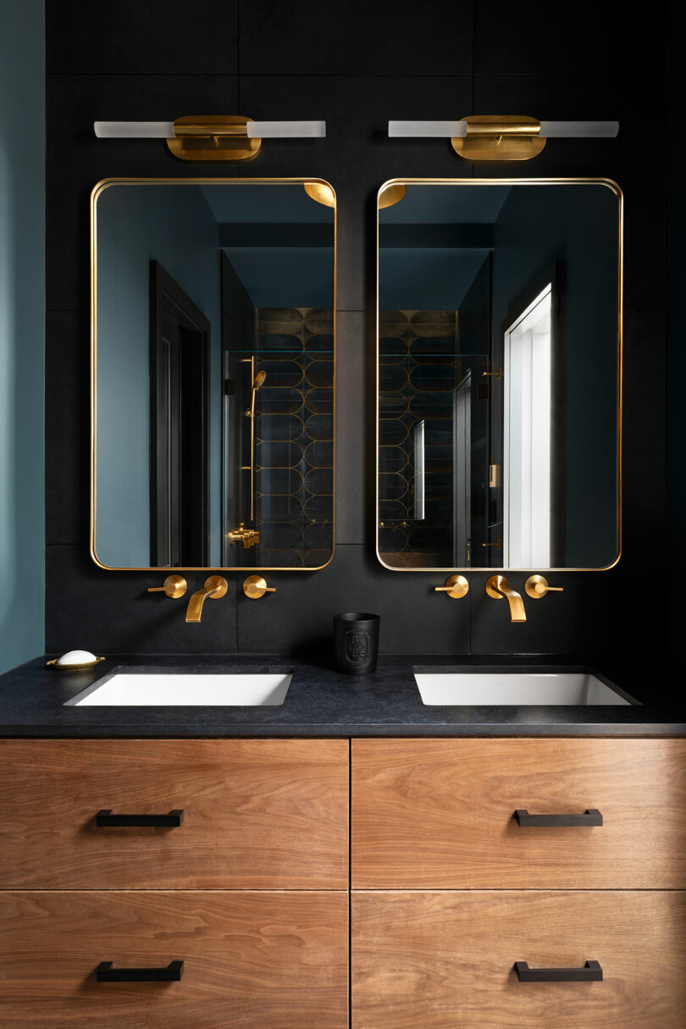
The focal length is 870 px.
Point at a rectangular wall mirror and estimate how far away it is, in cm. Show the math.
Pixel: (214, 373)
Edge pixels: (211, 567), (214, 181)
Span in the image = √((214 - 211)² + (567 - 181)²) = 386 px
Real span ≈ 91.5 cm
Distance = focal length · real span / span in the image = 870 · 91.5 / 386 = 206.2 cm
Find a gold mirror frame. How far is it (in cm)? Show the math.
Pixel: (319, 196)
Edge pixels: (168, 569), (211, 180)
Span in the image = √((211 - 168)² + (569 - 180)²) = 391 px
Real span ≈ 92.5 cm
Distance = focal length · real span / span in the image = 870 · 92.5 / 391 = 205.8 cm
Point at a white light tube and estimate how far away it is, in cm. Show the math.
Pixel: (168, 130)
Edge pixels: (95, 130), (325, 130)
Span in the image = 325 - 95 = 230 px
Real span ≈ 53.8 cm
Distance = focal length · real span / span in the image = 870 · 53.8 / 230 = 203.5 cm
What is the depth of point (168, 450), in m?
2.083
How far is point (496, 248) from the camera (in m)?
2.063
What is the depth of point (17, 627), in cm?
196.8
